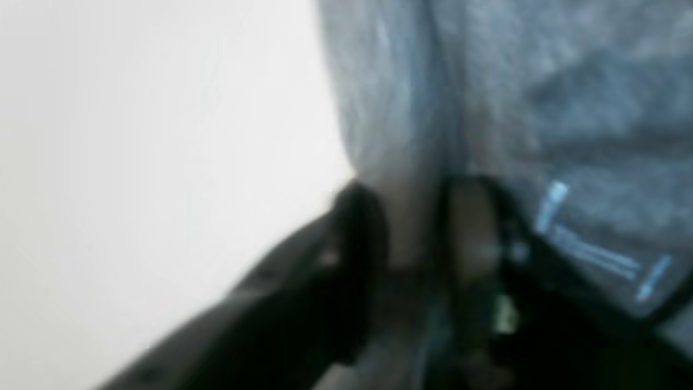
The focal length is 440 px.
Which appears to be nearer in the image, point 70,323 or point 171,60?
point 171,60

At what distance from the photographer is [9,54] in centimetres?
17.7

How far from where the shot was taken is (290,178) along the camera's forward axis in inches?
5.91

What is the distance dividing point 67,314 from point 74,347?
0.02 metres

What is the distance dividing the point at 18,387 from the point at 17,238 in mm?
123

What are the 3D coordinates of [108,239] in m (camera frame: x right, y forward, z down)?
(-0.097, 0.202, 0.019)

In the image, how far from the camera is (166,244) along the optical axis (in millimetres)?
190

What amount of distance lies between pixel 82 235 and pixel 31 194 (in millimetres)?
25

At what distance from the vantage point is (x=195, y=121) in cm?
15.8

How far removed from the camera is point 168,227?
186mm

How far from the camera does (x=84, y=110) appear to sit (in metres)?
0.18

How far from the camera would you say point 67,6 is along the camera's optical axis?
159 millimetres

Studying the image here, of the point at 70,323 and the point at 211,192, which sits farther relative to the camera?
the point at 70,323

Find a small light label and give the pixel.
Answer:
(598,252)

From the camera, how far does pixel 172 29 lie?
14.5 cm

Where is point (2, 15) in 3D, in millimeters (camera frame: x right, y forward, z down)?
(-112, 171, -59)

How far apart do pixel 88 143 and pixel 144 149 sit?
0.084 feet
